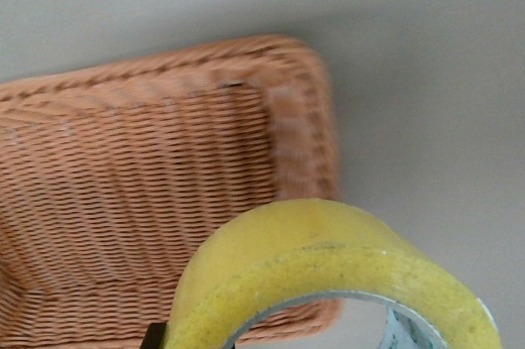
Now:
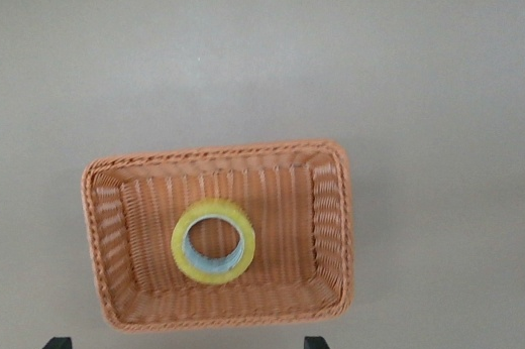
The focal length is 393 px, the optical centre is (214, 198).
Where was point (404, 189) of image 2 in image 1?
[442, 106]
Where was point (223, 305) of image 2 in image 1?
[140, 312]
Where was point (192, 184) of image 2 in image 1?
[53, 134]
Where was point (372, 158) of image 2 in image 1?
[381, 53]
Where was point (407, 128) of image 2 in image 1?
out of view
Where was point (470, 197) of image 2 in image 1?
out of view
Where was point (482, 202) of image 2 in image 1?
out of view
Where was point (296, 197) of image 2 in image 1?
[238, 139]
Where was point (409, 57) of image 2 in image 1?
out of view
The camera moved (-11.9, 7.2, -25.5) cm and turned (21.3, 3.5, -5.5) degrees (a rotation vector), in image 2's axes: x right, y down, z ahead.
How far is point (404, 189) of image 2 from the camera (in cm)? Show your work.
Same point in image 1: (442, 106)
Lens distortion: small
Without the rotation = (442, 106) rotated by (-21.3, -3.5, 5.5) degrees = (410, 275)
Parallax in y = 275 - 189 = 86 px
Pixels from centre = 275 - 198 = 77 px
Depth = (focal length * move down - pixels from centre * move ahead) / parallax = (393 * 7.2 - 77 * (-25.5)) / 86 = (2829.6 - (-1963.5)) / 86 = 4793.1 / 86 = 55.7 cm
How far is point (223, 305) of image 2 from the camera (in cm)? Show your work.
Same point in image 1: (140, 312)
Lens distortion: small
Without the rotation = (140, 312) rotated by (-21.3, -3.5, 5.5) degrees = (75, 491)
Parallax in y = 491 - 305 = 186 px
Pixels from centre = 491 - 198 = 293 px
Depth = (focal length * move down - pixels from centre * move ahead) / parallax = (393 * 7.2 - 293 * (-25.5)) / 186 = (2829.6 - (-7471.5)) / 186 = 10301.1 / 186 = 55.4 cm
